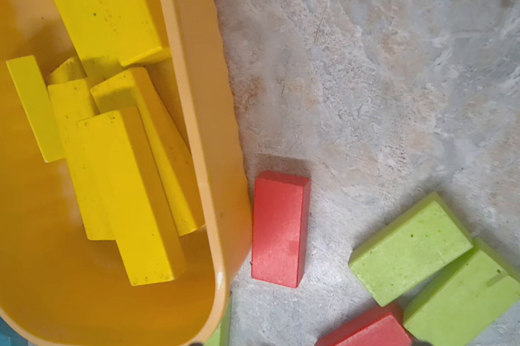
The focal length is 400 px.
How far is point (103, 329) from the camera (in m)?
0.227
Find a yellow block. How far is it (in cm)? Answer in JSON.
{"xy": [118, 147], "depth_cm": 20.6}
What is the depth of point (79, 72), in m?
0.240
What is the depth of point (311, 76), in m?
0.220
